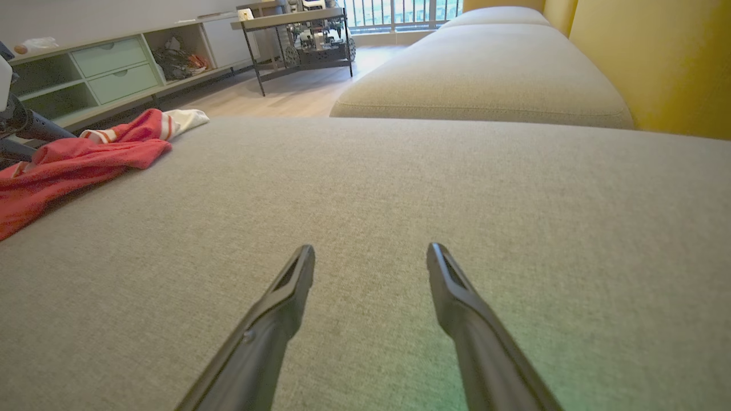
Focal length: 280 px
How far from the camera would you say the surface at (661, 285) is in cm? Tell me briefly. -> 12.5 cm, roughly.
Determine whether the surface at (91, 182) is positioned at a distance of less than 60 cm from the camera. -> Yep
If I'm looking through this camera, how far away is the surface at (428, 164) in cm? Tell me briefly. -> 23.1 cm.
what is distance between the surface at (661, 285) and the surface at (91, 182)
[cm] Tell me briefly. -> approx 44.1 cm
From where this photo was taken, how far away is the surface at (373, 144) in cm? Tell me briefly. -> The surface at (373, 144) sits about 27.8 cm away.
